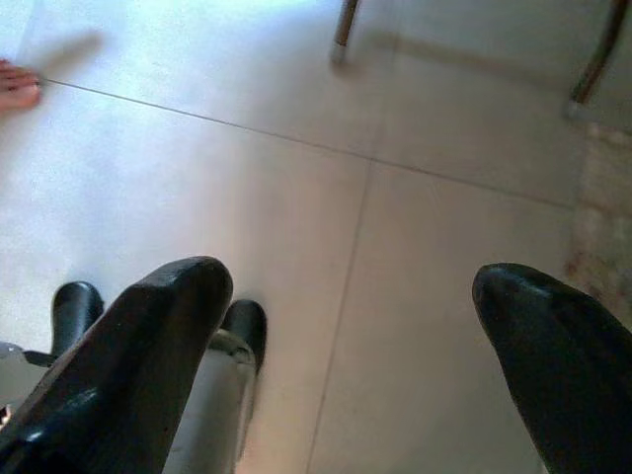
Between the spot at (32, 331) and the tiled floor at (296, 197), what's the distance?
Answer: about 432 mm
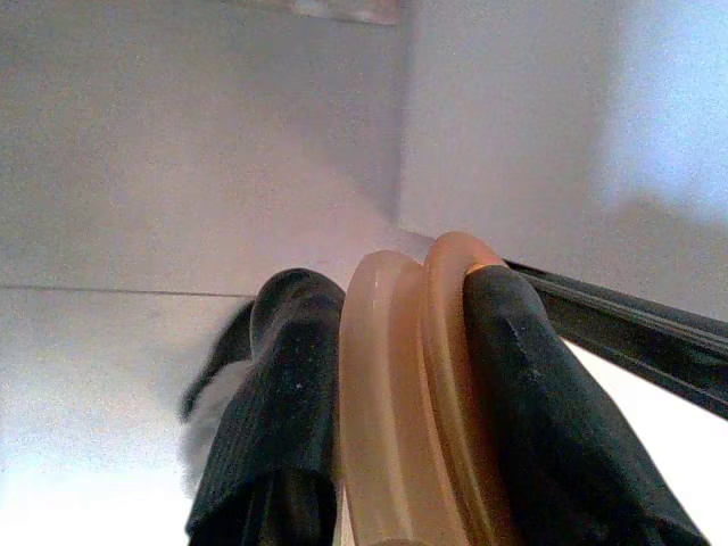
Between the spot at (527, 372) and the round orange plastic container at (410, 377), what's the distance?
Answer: about 18 mm
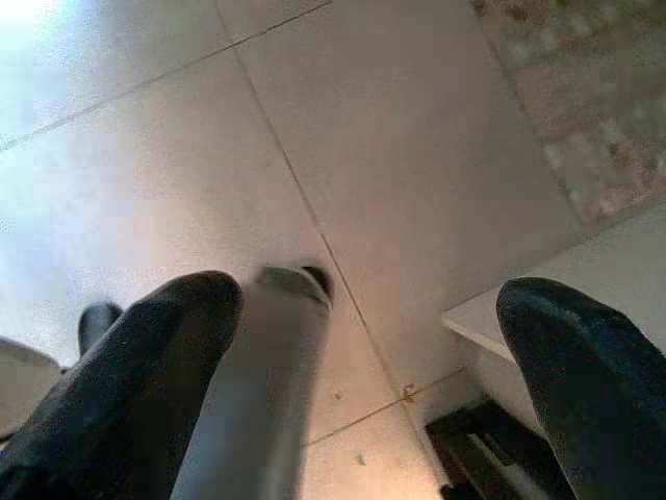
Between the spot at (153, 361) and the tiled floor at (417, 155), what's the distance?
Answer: about 603 mm
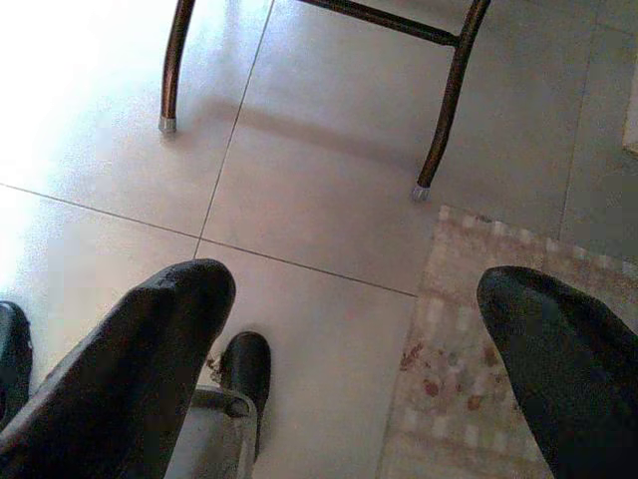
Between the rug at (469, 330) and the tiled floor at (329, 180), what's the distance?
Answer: about 330 mm
